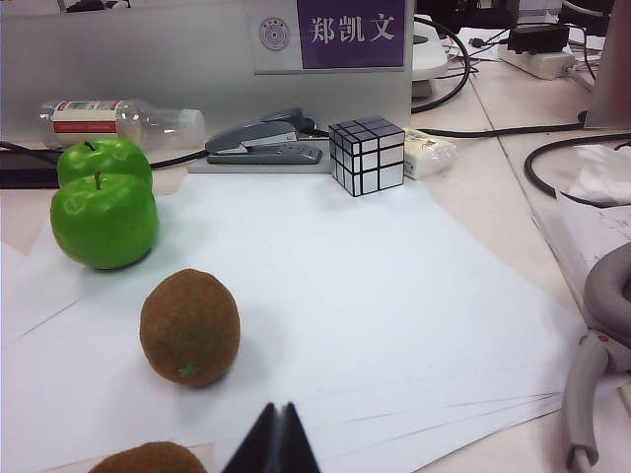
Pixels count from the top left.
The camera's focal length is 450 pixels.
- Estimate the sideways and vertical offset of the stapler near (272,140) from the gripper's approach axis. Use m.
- 0.056 metres left, 0.095 metres down.
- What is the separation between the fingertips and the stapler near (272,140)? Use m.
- 0.446 metres.
